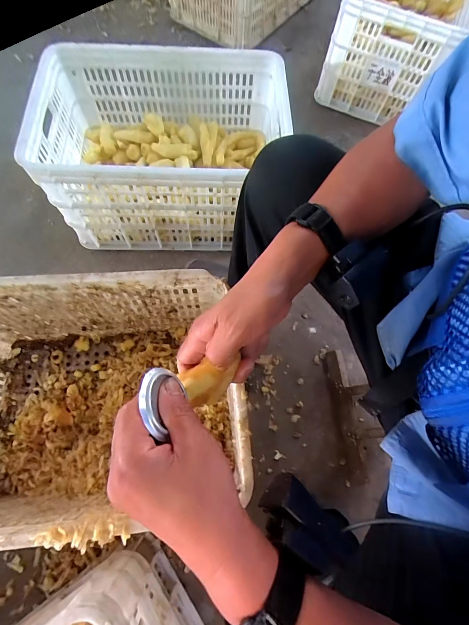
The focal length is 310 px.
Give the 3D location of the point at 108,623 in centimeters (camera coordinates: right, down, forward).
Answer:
(-14.6, 36.0, 36.0)

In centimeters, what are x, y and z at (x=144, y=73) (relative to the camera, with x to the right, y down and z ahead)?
(-20.7, -54.8, 71.1)

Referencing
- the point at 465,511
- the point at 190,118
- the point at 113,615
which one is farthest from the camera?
the point at 190,118

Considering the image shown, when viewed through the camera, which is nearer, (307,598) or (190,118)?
(307,598)

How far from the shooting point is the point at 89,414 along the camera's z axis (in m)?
0.67

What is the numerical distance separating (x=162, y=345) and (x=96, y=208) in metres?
0.33

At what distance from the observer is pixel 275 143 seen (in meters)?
0.37

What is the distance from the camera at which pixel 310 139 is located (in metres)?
0.36

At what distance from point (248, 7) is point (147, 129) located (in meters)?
0.53

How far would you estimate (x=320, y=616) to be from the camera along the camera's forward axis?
0.634 ft

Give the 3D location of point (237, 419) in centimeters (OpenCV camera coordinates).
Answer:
(0.4, 15.0, 43.6)

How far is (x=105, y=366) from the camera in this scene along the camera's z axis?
0.71 m

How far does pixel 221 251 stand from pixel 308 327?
30.6cm

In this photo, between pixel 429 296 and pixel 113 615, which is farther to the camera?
pixel 113 615

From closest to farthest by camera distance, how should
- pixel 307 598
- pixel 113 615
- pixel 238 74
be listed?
pixel 307 598 → pixel 113 615 → pixel 238 74

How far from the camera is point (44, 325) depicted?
647 mm

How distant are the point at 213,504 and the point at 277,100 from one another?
0.79 metres

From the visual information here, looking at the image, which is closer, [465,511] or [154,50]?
[465,511]

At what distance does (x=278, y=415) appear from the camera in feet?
2.37

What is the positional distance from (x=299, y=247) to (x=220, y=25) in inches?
46.52

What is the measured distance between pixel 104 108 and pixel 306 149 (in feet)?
2.23

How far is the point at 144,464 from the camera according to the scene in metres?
0.20

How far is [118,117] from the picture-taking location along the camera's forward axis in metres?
0.81
